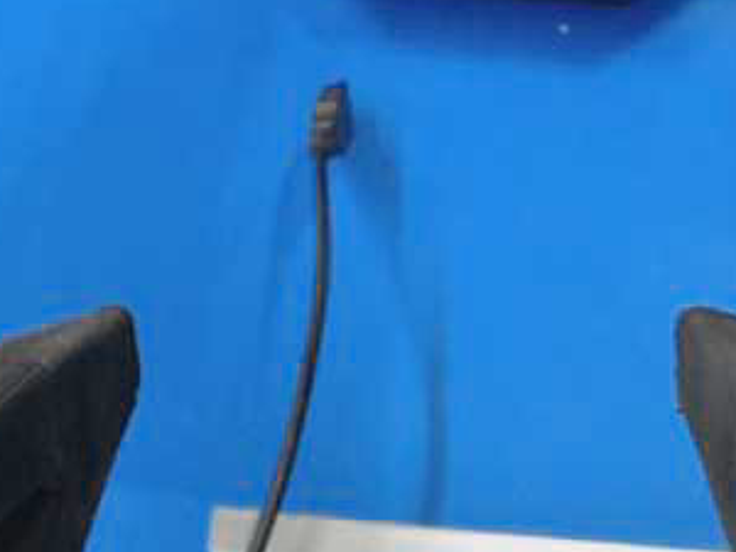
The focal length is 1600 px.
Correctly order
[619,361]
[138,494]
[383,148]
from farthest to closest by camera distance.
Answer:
[383,148]
[619,361]
[138,494]

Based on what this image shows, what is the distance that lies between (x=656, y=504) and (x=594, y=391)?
0.114 ft

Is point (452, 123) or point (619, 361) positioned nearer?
point (619, 361)

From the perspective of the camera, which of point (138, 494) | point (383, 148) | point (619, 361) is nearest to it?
point (138, 494)

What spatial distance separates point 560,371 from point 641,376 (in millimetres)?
21

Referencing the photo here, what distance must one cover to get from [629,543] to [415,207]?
0.115m

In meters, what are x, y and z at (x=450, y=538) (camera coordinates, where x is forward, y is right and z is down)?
(0.333, 0.017, 0.055)

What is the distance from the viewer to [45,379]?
12.7cm

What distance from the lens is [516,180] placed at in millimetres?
443

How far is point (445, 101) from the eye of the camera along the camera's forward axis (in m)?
0.463

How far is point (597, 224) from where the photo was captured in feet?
1.423

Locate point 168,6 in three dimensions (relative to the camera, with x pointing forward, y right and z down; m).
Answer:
(0.484, -0.060, -0.082)

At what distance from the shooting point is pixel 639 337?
1.339 feet

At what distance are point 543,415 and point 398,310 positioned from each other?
47mm

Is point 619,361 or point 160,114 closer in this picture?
point 619,361

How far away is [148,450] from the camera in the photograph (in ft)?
1.240

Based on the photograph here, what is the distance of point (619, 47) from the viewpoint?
1.585 feet

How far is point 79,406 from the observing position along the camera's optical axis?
0.137m

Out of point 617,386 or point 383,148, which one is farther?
point 383,148

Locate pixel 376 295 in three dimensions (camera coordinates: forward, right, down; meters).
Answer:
(0.413, 0.002, 0.005)

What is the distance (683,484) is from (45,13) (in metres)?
0.236

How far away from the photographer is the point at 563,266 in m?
0.423

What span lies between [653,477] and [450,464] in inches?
1.93
